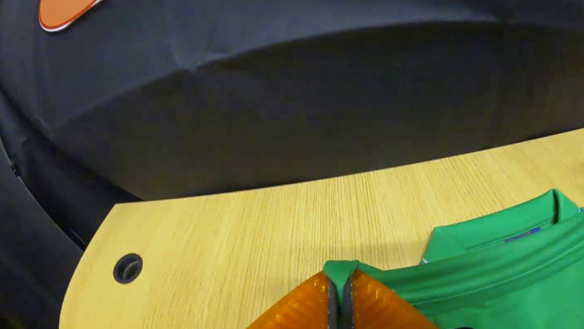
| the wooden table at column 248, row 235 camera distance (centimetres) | 27.6 |
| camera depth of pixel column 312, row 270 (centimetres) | 21.8 |
